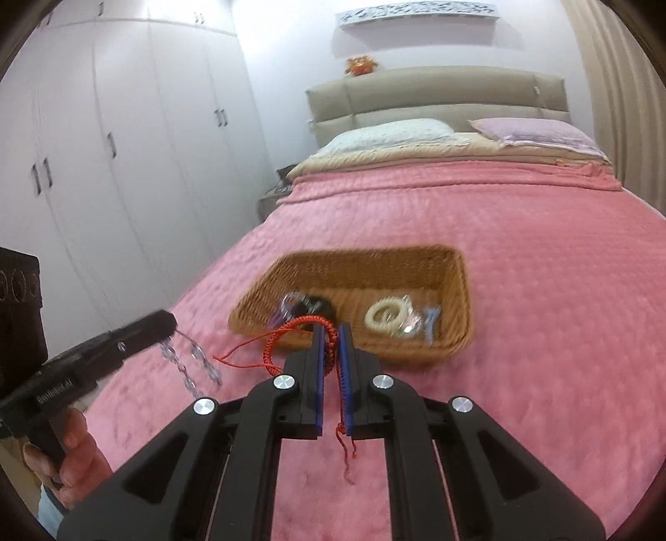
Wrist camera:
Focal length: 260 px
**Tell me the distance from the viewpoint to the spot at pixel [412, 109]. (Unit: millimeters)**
1328

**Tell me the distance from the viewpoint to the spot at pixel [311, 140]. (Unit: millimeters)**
1827

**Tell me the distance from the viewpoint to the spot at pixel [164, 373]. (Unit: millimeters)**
319

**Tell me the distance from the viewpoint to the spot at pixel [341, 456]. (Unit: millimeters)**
190

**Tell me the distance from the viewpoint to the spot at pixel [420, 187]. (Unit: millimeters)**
827

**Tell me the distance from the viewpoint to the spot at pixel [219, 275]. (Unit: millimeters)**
571

